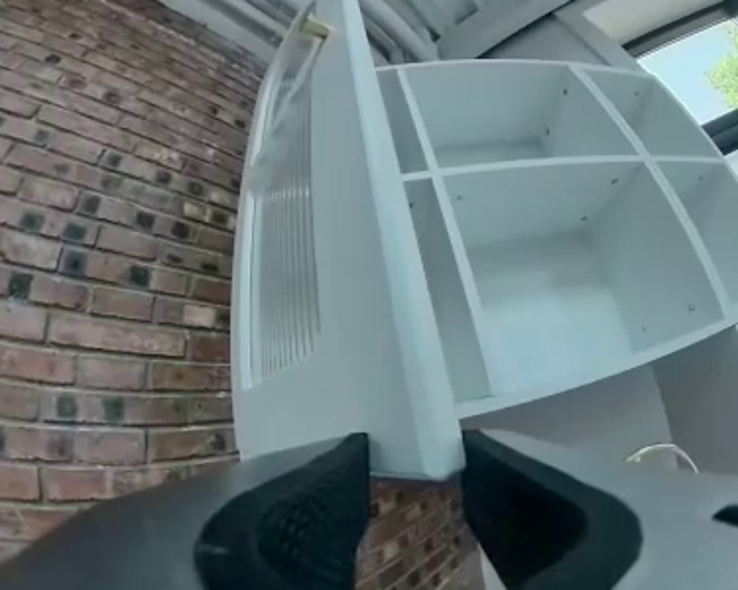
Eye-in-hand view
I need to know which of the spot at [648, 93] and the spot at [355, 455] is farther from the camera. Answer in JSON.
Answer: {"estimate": "spot at [648, 93]"}
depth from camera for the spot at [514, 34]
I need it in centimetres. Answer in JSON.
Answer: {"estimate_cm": 108.3}
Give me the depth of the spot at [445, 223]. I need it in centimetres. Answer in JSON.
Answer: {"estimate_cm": 37.9}
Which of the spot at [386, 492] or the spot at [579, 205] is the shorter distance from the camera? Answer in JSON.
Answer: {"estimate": "spot at [579, 205]"}
